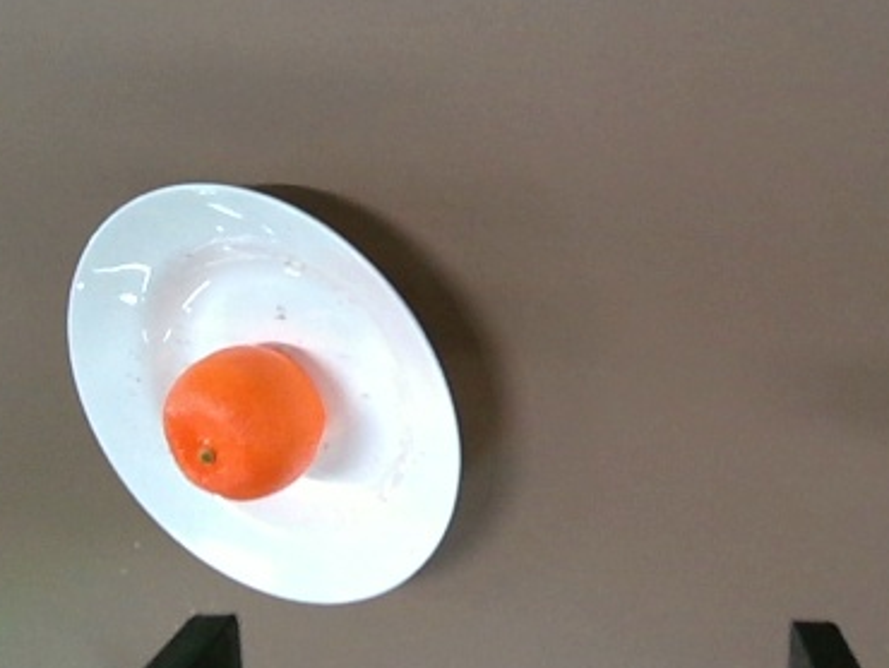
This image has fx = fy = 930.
If this photo were cut into a left photo and a right photo, which one, left or right, would the orange at [243, 421] mostly be missing from?
1: left
2: right
2: right
Would turning the camera left swing it toward or away from the orange at [243, 421]?
1: toward
2: away from
1: toward
